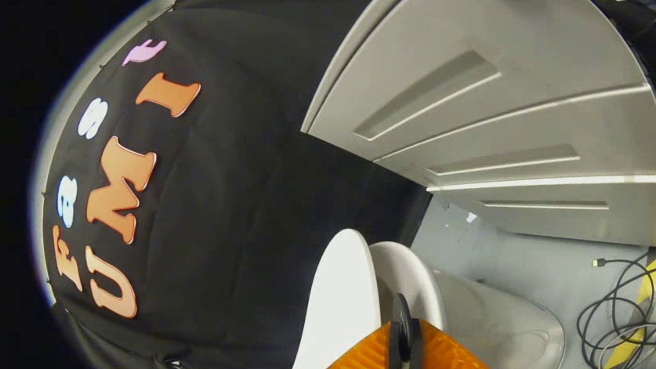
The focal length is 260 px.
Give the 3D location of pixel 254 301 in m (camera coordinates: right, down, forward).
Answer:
(-0.362, 0.558, 1.002)

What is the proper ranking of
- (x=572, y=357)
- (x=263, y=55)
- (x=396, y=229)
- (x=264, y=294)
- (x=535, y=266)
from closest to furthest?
(x=572, y=357) → (x=535, y=266) → (x=263, y=55) → (x=264, y=294) → (x=396, y=229)

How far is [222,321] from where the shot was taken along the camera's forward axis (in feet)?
3.185

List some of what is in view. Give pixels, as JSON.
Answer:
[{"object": "seat", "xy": [412, 275]}, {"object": "raised lid", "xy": [334, 306]}, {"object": "bowl", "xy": [505, 330]}]

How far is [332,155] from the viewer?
1.021 m

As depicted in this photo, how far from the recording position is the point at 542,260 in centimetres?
40.8

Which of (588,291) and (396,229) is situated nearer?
(588,291)

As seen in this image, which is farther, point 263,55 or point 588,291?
point 263,55

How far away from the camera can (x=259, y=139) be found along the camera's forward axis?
930 millimetres

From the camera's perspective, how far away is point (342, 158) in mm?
1034

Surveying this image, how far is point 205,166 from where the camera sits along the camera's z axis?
0.881 meters

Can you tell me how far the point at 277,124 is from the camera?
0.942m

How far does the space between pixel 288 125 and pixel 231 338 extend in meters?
1.137

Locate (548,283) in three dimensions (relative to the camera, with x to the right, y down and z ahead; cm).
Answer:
(47.1, 24.0, 36.7)

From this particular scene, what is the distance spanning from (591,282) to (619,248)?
10.3 cm

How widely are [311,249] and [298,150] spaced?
0.464 m

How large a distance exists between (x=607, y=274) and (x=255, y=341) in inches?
56.14

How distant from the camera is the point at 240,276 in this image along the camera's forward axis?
0.968m
